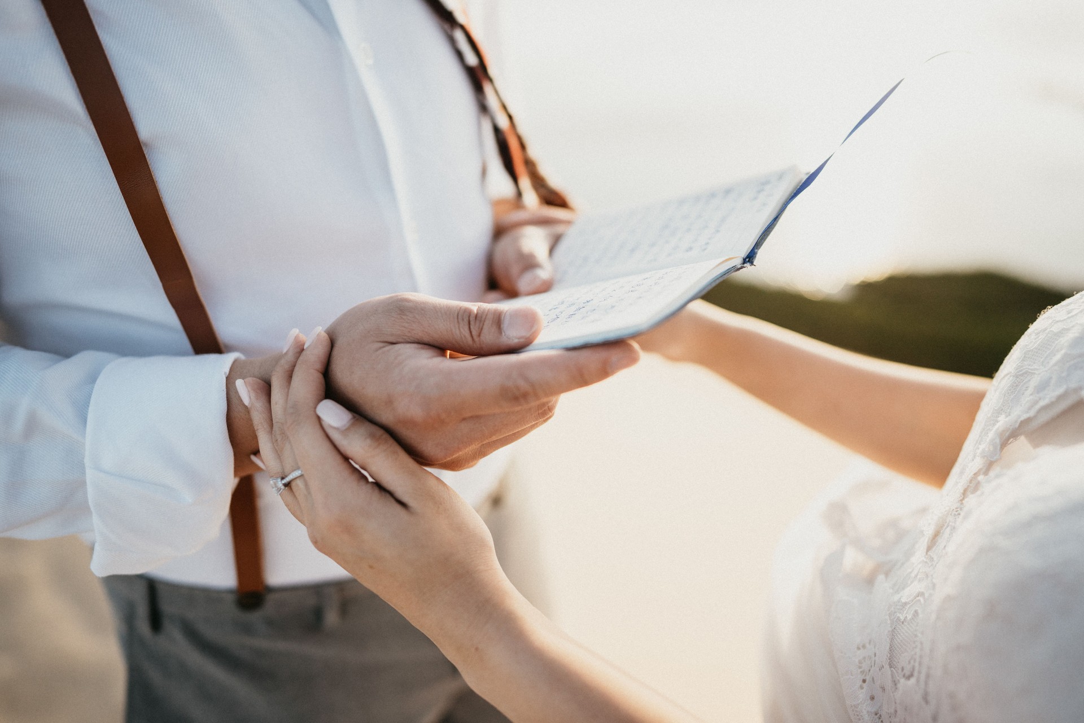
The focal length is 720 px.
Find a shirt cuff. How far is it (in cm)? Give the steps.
Pixel: (157, 460)
Edges: (138, 573), (175, 358)
Size in pixels = sqrt((175 - 138)^2 + (573 - 358)^2) = 218 px
Real size: about 12.0 cm
Distance from the camera = focal length * real size / size in pixels = 720 * 12.0 / 218 = 39.6 cm
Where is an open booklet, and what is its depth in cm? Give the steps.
Pixel: (657, 256)
Edges: (524, 350), (901, 80)
Size in pixels = sqrt((901 - 524)^2 + (350 - 80)^2) = 464 px
Real size: about 26.1 cm
Distance from the camera = focal length * real size / size in pixels = 720 * 26.1 / 464 = 40.5 cm
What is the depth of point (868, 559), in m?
0.497
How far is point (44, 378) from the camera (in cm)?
38.9
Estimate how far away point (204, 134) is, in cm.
40.4
